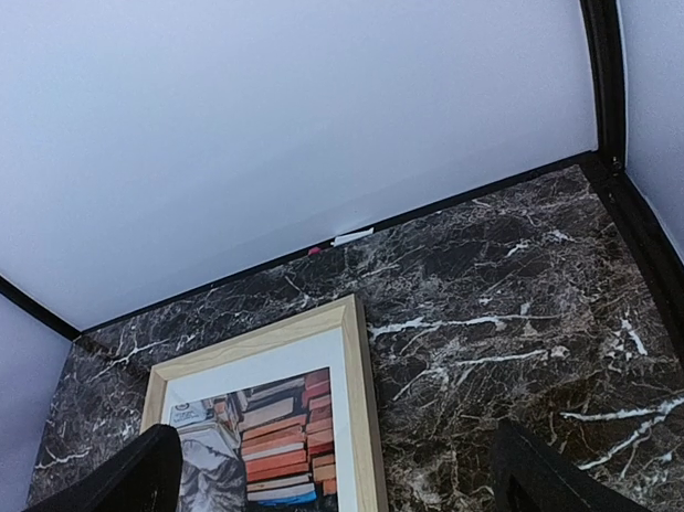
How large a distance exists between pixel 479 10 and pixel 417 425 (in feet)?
1.31

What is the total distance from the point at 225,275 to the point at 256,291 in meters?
0.11

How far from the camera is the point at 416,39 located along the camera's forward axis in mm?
331

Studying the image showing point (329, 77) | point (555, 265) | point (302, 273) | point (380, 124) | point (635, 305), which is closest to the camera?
point (635, 305)

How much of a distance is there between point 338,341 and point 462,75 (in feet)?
1.04

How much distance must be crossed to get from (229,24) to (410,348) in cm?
37.3

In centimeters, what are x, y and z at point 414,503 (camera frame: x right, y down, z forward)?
(6.2, 20.8, 26.7)

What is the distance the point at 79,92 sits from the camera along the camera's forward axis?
1.171 feet

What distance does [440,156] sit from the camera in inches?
17.08

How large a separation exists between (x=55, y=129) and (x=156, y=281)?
33.1 centimetres

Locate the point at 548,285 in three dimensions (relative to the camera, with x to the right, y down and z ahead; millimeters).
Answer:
(200, 28, 328)

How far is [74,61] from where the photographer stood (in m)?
0.33

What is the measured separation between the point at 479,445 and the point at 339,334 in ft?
0.62

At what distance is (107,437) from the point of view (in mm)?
500

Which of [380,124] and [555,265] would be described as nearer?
[555,265]

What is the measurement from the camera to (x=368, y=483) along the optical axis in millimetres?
280

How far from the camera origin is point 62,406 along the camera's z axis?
63.3 cm

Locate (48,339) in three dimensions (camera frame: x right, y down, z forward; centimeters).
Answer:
(-76.1, 21.5, 75.8)

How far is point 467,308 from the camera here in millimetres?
360

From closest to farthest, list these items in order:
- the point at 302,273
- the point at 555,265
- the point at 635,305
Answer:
the point at 635,305 → the point at 555,265 → the point at 302,273

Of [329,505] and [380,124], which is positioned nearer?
[329,505]

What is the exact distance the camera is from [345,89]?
1.234ft

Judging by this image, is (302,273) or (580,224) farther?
(302,273)
